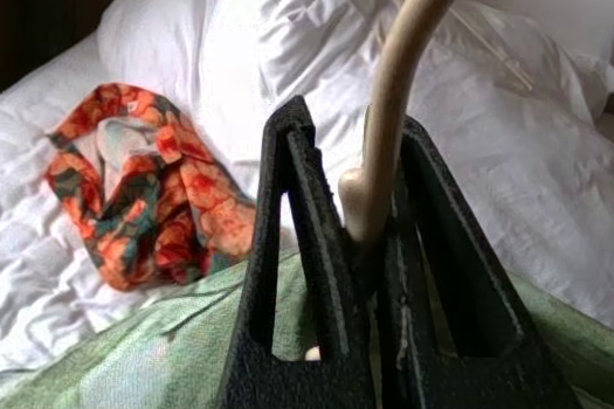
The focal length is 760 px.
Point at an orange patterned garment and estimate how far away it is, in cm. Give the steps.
Location: (156, 202)
Endpoints: (82, 237), (205, 146)
Size in the image = sqrt((205 - 82)^2 + (237 - 146)^2) = 153 px
Real size: about 22.6 cm
Depth = focal length * real size / size in the image = 760 * 22.6 / 153 = 112.3 cm
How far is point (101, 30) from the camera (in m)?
1.470
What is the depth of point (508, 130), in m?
1.092
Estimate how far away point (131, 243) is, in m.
1.047
